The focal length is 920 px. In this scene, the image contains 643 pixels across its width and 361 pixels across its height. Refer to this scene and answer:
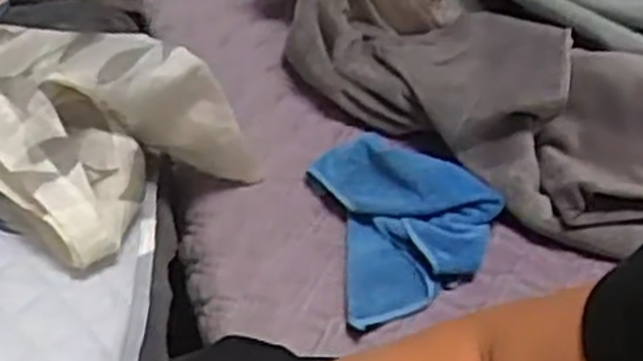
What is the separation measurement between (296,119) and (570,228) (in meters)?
0.25

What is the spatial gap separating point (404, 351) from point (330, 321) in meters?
0.23

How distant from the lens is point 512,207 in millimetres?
694

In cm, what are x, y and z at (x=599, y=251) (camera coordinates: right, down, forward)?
(21.1, 5.4, 68.9)

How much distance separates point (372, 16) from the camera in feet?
2.59

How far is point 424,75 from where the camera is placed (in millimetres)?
740

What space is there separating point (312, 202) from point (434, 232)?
108 mm

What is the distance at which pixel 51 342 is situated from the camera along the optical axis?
601mm

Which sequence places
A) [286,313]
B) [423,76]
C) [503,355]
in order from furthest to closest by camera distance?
[423,76]
[286,313]
[503,355]

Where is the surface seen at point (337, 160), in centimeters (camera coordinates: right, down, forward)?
(1.2, -1.6, 71.7)

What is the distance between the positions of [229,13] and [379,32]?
19.3cm

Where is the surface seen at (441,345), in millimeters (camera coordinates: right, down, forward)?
(55, 76, 419)

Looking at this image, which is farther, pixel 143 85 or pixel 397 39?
pixel 397 39

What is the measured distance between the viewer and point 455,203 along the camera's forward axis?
678 mm

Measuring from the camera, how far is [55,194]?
63.3 centimetres

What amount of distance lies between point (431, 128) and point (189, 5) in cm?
32.2

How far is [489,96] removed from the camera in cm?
68.8

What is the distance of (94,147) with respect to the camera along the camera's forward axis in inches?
26.91

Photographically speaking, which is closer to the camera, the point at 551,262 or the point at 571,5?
the point at 551,262

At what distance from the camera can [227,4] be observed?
3.030 feet

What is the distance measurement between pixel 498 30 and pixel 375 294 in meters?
0.25

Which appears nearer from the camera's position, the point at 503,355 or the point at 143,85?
the point at 503,355

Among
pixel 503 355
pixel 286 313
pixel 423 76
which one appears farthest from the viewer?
pixel 423 76
